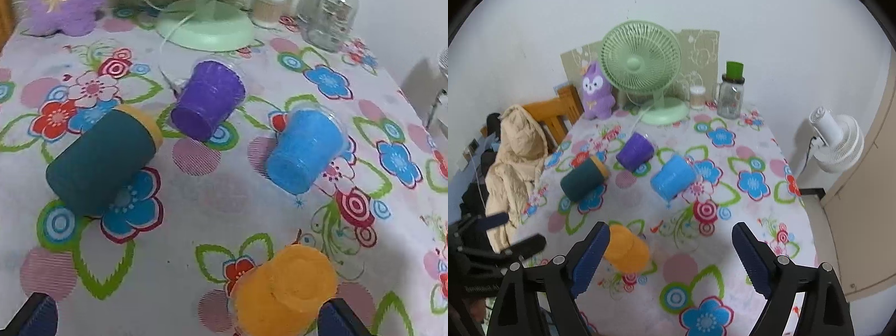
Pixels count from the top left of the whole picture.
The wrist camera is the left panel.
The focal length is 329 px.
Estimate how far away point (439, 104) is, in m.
0.628
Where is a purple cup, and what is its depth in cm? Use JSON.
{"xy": [208, 100], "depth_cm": 33.3}
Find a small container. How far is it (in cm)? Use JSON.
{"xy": [267, 4], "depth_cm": 49.8}
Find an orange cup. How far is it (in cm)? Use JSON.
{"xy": [284, 294], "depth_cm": 20.3}
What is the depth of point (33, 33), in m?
0.476
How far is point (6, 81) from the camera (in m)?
0.411
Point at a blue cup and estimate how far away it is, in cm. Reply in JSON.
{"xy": [305, 150], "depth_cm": 30.6}
